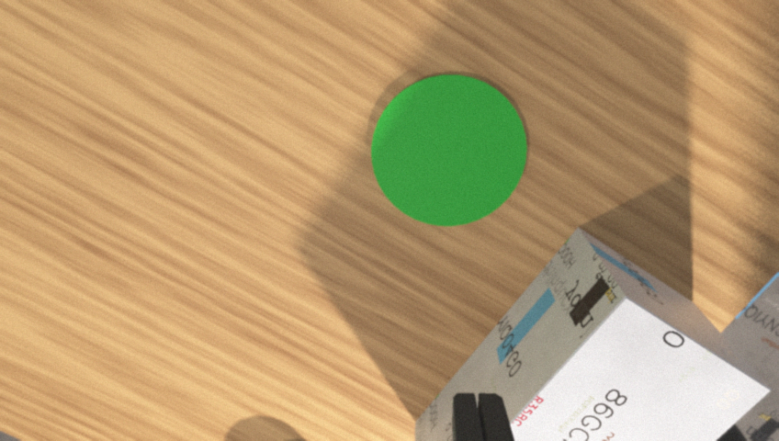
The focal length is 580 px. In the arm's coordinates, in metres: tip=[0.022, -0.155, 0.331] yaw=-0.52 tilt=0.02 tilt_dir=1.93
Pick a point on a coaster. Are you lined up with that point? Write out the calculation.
Coaster: pixel (448, 150)
Where the gripper would land: (437, 129)
Offset right in the picture: about 0.006 m
Offset up in the picture: about -0.011 m
Picture right, in the arm's axes = (cos(yaw), sin(yaw)) = (cos(-0.52), sin(-0.52)) = (0.868, -0.497)
Picture up, in the arm's axes = (-sin(yaw), cos(yaw)) = (0.497, 0.868)
Move = offset right * picture right + offset up * picture up = 0.006 * (0.868, -0.497) + (-0.011) * (0.497, 0.868) = (0.000, -0.013) m
New position = tip + move = (0.022, -0.155) + (0.000, -0.013) = (0.022, -0.168) m
Length of the move = sqrt(0.000^2 + (-0.013)^2) = 0.013 m
Lined up (within 0.02 m)? 0.013 < 0.02, so yes
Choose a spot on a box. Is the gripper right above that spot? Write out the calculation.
Box: pixel (604, 359)
Where the gripper would land: (437, 129)
Offset right in the picture: about 0.080 m
Offset up in the picture: about -0.094 m
Picture right, in the arm's axes = (cos(yaw), sin(yaw)) = (cos(-0.52), sin(-0.52)) = (0.868, -0.497)
Picture up, in the arm's axes = (-sin(yaw), cos(yaw)) = (0.497, 0.868)
Move = offset right * picture right + offset up * picture up = 0.080 * (0.868, -0.497) + (-0.094) * (0.497, 0.868) = (0.023, -0.121) m
New position = tip + move = (0.022, -0.155) + (0.023, -0.121) = (0.045, -0.276) m
Length of the move = sqrt(0.023^2 + (-0.121)^2) = 0.123 m
Lined up (within 0.02 m)? 0.123 >= 0.02, so no
